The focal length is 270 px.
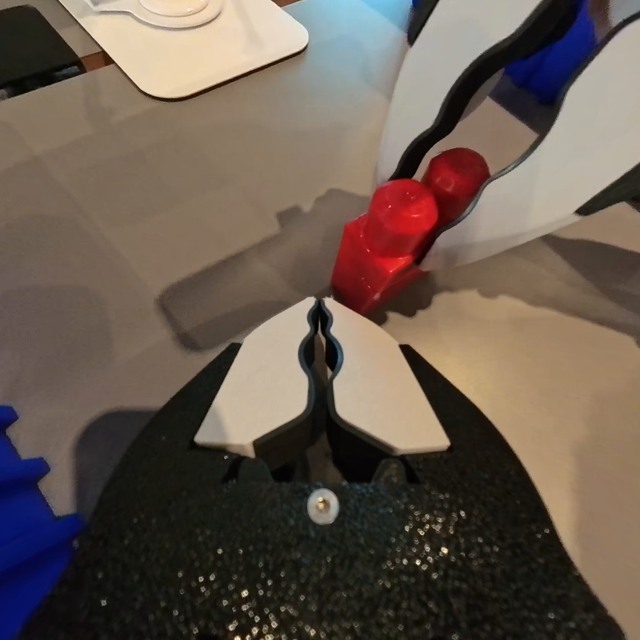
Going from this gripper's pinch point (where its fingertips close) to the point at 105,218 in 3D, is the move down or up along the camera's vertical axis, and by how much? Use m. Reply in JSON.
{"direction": "up", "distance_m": 0.058}

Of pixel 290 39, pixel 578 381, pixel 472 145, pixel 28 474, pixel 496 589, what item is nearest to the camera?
pixel 496 589

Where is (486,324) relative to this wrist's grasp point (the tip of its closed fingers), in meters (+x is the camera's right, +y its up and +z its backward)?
(0.107, -0.012, -0.029)

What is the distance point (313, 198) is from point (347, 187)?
29 millimetres

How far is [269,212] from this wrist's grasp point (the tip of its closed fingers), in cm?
8.9

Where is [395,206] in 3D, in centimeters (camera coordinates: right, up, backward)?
(2.9, 4.3, -10.3)

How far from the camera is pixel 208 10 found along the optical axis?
25.0 cm

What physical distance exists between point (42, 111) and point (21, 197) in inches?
3.25

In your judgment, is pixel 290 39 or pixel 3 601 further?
pixel 290 39

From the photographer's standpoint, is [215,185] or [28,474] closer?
[28,474]

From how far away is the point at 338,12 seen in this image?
28.1 centimetres

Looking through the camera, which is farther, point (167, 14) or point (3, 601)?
point (167, 14)

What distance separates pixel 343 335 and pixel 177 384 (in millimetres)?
102

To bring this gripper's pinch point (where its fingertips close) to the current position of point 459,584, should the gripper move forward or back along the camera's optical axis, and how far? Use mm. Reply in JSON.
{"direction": "back", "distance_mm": 103}

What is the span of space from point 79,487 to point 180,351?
0.074 metres

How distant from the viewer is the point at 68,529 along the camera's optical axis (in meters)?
0.113

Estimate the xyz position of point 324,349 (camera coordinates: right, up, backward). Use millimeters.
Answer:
(3, -18, -159)

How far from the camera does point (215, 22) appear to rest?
0.826 ft

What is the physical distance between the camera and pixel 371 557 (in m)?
0.044

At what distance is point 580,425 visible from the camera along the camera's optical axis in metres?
0.155

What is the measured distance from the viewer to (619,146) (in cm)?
6.7

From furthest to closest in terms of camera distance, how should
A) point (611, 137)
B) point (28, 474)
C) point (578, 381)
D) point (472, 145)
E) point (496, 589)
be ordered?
point (472, 145) > point (578, 381) > point (28, 474) > point (611, 137) > point (496, 589)

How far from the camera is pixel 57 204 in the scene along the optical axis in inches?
6.97

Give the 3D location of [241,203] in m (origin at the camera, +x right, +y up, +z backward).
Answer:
(-0.056, 0.082, -0.190)

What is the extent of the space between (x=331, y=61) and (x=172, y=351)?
0.296m

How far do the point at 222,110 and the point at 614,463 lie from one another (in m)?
0.357

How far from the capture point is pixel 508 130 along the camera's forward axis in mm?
240
